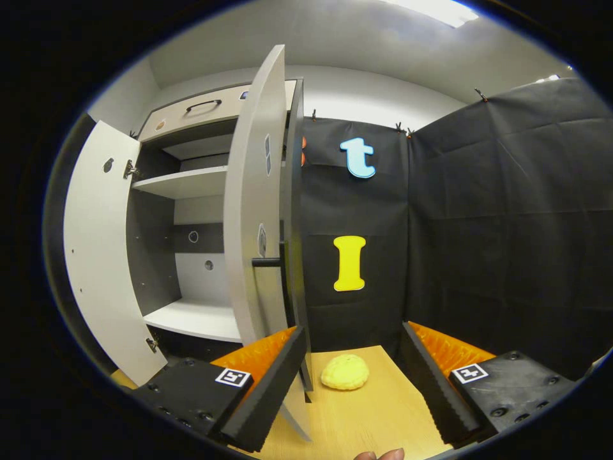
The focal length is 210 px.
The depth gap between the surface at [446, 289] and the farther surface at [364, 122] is 38.7cm.
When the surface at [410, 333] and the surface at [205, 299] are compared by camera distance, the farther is the surface at [205, 299].
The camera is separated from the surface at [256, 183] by 21.5cm.
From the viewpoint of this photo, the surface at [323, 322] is 100.0cm away.
